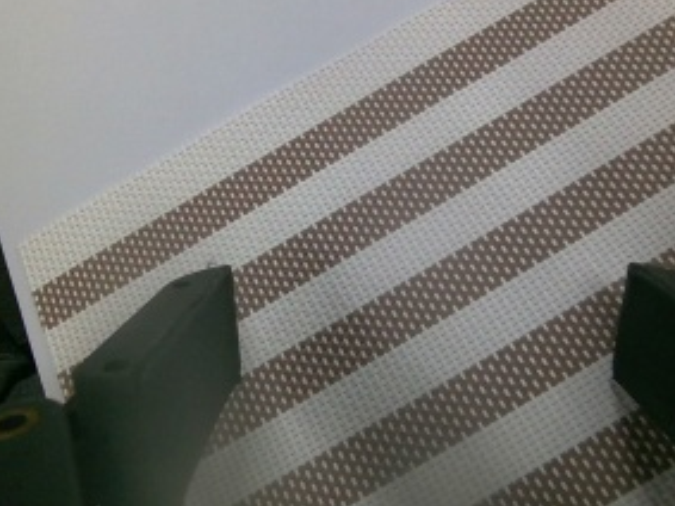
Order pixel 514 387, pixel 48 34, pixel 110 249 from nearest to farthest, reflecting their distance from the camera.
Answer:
pixel 514 387 < pixel 110 249 < pixel 48 34

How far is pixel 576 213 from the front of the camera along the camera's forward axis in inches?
4.30

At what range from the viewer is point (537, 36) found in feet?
0.41

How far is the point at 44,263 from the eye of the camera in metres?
0.14

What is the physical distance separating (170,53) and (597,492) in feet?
0.49

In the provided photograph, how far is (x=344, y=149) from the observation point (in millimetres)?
127

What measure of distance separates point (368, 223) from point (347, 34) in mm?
53

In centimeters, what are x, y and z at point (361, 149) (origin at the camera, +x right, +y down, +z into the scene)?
(0.6, -2.5, 12.6)

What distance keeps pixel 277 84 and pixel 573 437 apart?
0.356ft

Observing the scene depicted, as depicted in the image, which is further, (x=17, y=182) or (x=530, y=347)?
(x=17, y=182)

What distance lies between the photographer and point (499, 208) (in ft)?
0.37

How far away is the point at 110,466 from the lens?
0.221 feet

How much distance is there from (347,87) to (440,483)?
95 mm

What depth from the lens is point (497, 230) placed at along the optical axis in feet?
0.37

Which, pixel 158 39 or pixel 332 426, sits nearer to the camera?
pixel 332 426

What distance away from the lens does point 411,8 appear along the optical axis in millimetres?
134

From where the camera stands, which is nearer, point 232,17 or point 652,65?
point 652,65

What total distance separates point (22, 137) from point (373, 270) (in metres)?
0.11

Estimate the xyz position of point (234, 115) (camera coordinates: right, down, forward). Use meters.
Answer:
(-0.026, -0.035, 0.136)

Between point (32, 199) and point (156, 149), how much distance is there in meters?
0.04

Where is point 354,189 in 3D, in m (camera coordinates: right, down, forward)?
(0.004, -0.015, 0.123)

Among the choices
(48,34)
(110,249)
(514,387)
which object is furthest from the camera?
(48,34)

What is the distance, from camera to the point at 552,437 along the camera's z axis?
0.10 metres
